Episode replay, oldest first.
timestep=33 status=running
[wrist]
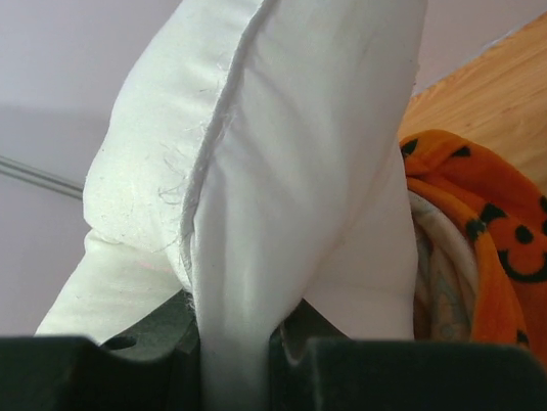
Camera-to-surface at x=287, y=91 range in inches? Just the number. 4.3
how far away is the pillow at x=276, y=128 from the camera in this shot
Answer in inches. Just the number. 4.1
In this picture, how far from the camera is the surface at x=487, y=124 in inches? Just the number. 18.0
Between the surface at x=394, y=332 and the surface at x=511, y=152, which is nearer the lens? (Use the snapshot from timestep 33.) surface at x=394, y=332
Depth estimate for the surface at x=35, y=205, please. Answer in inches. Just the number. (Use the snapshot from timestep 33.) 36.1
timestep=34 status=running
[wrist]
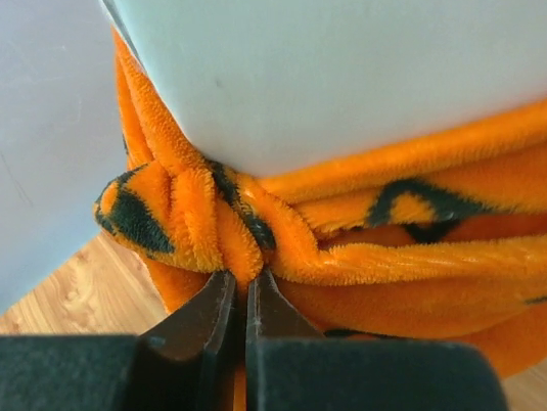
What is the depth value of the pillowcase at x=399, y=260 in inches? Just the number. 4.7
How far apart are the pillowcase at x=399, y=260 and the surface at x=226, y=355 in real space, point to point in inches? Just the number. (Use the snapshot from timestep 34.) 2.4
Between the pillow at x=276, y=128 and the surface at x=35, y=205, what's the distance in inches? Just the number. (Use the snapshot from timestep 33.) 38.9
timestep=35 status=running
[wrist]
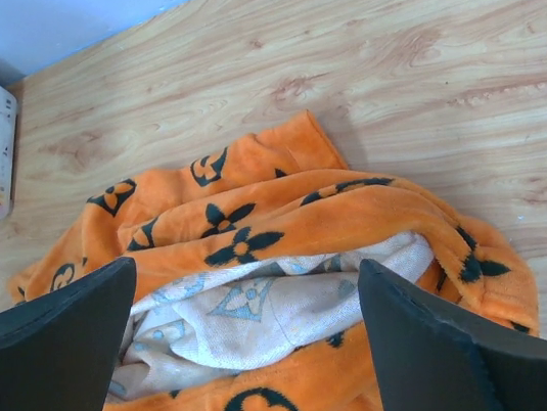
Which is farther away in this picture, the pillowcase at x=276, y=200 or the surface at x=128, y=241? surface at x=128, y=241
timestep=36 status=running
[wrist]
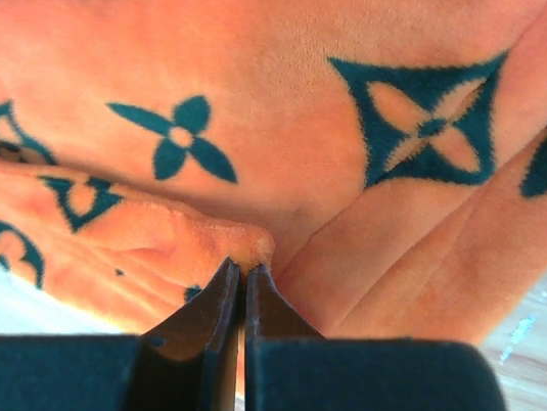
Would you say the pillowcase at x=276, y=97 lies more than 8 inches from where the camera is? no
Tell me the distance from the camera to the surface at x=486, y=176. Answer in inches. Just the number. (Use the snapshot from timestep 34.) 4.6
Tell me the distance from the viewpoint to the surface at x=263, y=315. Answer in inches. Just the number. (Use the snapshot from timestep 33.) 3.5
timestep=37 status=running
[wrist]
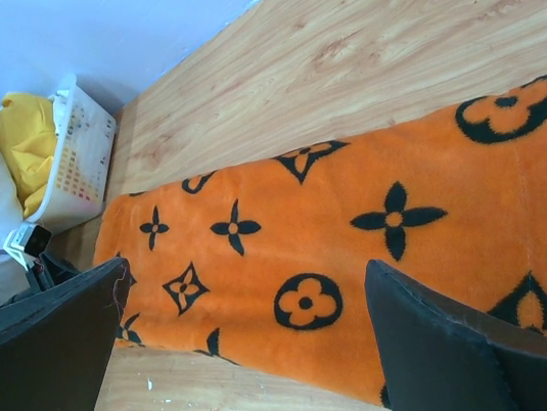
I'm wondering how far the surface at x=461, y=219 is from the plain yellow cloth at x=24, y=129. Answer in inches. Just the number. 25.8
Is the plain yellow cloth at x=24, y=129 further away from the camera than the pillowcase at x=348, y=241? yes
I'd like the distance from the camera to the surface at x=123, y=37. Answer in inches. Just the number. 23.4
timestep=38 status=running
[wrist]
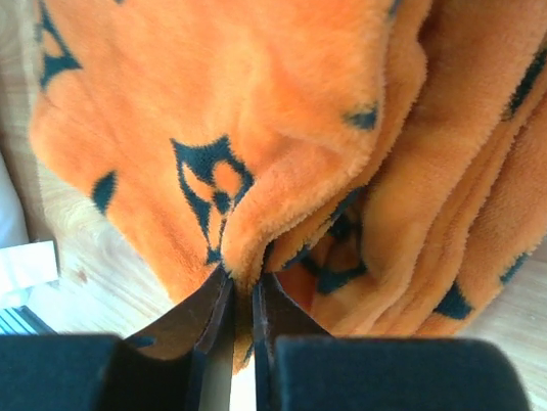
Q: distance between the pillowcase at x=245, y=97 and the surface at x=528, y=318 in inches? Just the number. 5.4
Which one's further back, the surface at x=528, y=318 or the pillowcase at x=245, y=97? surface at x=528, y=318
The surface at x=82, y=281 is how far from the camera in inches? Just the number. 16.4
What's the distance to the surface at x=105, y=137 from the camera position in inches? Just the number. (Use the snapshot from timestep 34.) 22.6
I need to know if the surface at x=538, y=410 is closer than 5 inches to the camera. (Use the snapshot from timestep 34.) no
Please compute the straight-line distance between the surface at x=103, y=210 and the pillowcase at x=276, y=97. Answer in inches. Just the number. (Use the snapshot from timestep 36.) 4.0
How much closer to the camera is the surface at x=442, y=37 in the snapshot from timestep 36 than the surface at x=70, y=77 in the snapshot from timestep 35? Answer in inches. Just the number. 17.2
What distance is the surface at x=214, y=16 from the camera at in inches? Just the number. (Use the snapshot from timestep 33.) 4.8
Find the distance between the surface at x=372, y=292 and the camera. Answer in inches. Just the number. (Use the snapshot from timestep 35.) 5.2
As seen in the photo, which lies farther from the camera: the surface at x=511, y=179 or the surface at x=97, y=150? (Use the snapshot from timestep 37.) surface at x=97, y=150
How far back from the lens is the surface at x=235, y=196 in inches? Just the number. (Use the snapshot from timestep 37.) 14.8
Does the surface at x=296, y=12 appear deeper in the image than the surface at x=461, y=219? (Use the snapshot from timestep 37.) yes
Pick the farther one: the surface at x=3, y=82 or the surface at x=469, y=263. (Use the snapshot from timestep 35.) surface at x=3, y=82
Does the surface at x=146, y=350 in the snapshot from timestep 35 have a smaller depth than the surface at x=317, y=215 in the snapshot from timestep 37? no
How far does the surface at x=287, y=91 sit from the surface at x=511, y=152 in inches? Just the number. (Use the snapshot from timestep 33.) 15.6
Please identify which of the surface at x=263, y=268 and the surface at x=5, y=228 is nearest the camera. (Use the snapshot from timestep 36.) surface at x=263, y=268
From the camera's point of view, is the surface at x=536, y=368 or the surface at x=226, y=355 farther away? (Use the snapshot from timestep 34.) surface at x=536, y=368
